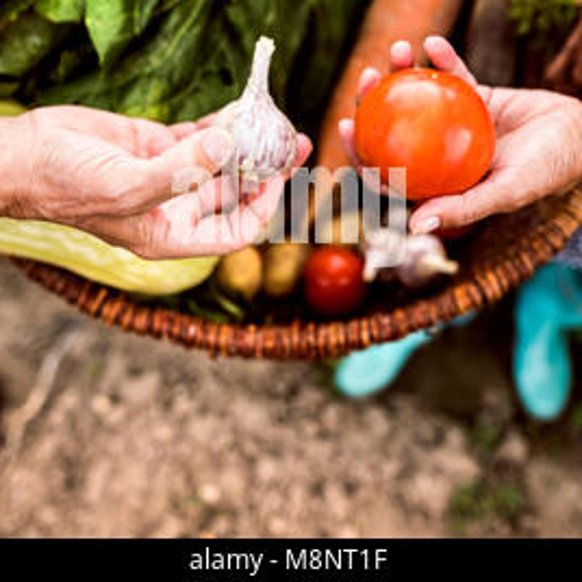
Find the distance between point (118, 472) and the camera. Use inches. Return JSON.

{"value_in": 33.1}

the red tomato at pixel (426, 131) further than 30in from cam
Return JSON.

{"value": false}

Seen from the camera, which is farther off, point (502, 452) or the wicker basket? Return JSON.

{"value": "point (502, 452)"}

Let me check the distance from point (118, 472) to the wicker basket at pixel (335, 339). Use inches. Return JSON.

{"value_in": 14.4}

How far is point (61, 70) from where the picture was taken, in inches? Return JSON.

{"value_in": 24.1}

